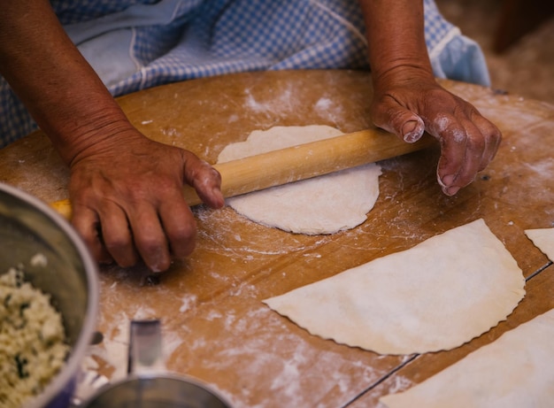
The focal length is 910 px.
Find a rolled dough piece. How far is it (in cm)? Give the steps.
Location: (414, 296)
Edges: (274, 310), (522, 274)
Span in the image = √((522 - 274)² + (310 - 274)²) = 251 px
Physical span ≈ 16.6 cm
Depth = focal length · physical span / span in the image = 910 · 16.6 / 251 = 60.2 cm
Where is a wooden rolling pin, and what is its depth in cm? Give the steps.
Location: (297, 164)
Edges: (58, 211), (430, 137)
Span in the image = √((430 - 58)² + (211 - 137)²) = 379 px
Physical span ≈ 28.5 cm
Depth = focal length · physical span / span in the image = 910 · 28.5 / 379 = 68.4 cm
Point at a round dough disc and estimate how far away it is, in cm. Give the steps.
Location: (306, 194)
Edges: (218, 158), (370, 208)
Span in the image = √((370 - 218)² + (208 - 158)²) = 160 px
Physical span ≈ 12.0 cm
Depth = focal length · physical span / span in the image = 910 · 12.0 / 160 = 68.2 cm
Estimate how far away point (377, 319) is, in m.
0.591
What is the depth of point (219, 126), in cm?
75.4
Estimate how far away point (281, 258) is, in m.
0.634
